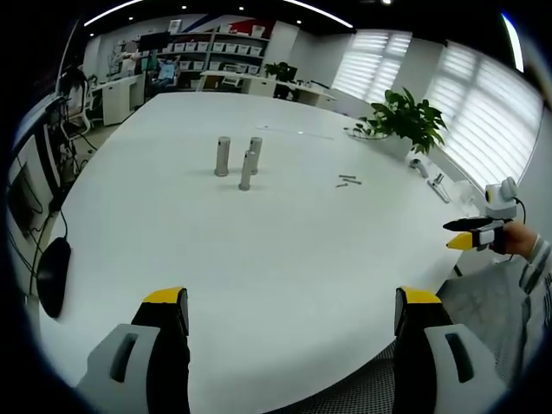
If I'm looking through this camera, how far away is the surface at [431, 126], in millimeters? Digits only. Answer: 540
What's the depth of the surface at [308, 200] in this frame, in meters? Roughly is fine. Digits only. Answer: 0.31
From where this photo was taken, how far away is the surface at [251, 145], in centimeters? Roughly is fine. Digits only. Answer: 29
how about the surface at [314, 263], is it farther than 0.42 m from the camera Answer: Nope.
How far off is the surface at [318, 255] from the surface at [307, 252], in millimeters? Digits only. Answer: 16
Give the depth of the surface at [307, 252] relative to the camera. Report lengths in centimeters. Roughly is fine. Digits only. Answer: 22
